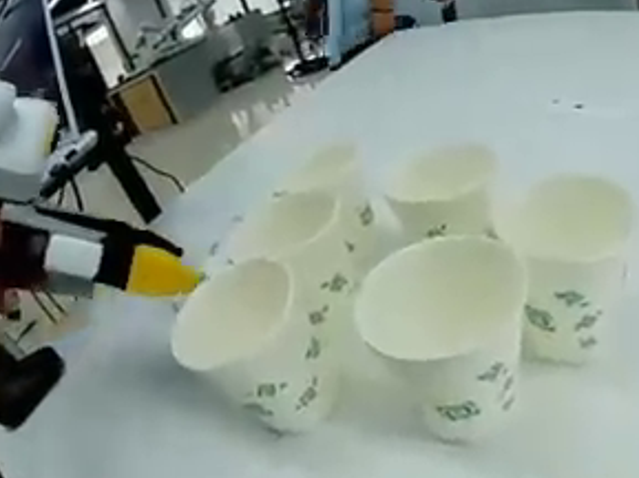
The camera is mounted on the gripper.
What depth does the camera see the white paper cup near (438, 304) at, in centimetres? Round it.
About 20 cm
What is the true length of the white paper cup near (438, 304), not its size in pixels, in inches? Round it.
About 4 in
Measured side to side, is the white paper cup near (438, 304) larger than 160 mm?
No
